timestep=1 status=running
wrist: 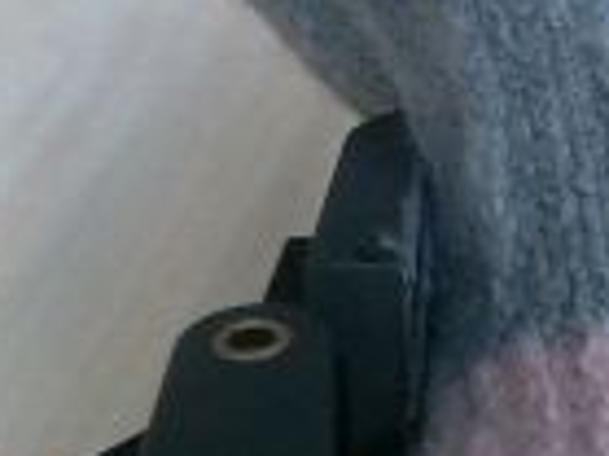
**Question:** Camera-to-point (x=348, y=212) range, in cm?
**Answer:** 8.6 cm

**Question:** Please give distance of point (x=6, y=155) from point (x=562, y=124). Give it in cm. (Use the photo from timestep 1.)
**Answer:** 14.0 cm

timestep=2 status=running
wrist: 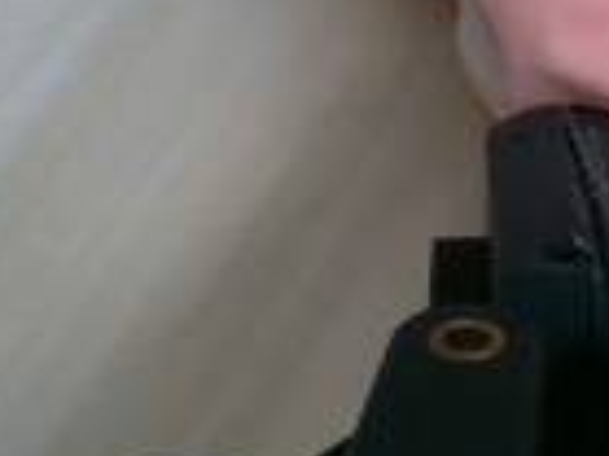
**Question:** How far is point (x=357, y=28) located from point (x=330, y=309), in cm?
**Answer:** 4.0 cm

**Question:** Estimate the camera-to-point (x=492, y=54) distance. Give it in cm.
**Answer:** 12.0 cm

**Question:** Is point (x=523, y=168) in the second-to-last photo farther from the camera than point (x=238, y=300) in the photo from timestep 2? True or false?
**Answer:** false

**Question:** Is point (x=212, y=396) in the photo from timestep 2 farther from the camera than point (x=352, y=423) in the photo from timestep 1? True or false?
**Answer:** true

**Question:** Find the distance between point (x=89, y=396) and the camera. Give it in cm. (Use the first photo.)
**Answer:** 18.7 cm

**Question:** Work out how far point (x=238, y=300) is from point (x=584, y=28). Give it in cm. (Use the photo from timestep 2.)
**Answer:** 5.7 cm

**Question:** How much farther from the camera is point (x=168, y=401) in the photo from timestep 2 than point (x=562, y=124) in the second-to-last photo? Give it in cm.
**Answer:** 4.5 cm

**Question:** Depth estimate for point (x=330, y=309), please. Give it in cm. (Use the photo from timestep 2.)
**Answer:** 13.0 cm

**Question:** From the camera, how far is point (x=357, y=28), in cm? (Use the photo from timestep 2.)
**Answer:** 13.5 cm

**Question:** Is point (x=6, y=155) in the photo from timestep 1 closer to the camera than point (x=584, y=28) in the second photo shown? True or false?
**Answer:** false

